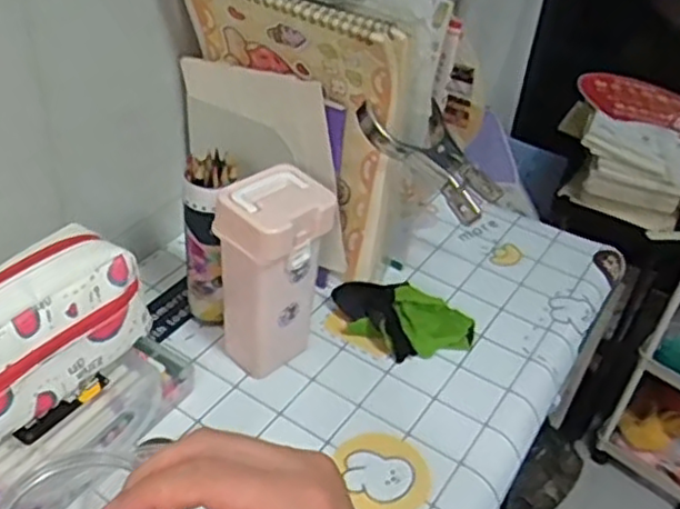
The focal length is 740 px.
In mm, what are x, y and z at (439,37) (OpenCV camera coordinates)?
(83, -183, 636)

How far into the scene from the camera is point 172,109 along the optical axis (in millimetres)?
728

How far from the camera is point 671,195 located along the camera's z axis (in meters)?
1.263

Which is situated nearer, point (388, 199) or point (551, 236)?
point (388, 199)

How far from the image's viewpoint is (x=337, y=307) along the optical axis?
73.7 centimetres

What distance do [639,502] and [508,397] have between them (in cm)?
103.9

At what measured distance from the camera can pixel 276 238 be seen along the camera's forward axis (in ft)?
1.804

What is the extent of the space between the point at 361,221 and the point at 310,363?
0.143 m

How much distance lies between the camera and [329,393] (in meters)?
0.659

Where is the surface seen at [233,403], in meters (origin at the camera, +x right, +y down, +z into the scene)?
(-0.093, 0.130, 0.639)

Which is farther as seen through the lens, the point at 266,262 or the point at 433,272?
the point at 433,272

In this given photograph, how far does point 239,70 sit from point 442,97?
0.739 feet

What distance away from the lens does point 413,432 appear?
635mm

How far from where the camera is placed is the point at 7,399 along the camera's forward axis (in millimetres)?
494

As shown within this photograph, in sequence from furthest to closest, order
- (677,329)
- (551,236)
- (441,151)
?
(677,329), (551,236), (441,151)

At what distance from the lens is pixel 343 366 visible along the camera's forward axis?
686mm

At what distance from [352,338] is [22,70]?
36.9cm

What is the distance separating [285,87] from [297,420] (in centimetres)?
28.8

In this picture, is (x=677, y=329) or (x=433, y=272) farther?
(x=677, y=329)

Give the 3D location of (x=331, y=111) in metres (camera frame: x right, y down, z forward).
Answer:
(-0.008, -0.123, 0.644)

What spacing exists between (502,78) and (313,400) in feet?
3.722

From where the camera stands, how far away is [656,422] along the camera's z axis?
61.34 inches

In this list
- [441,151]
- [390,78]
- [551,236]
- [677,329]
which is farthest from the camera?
[677,329]
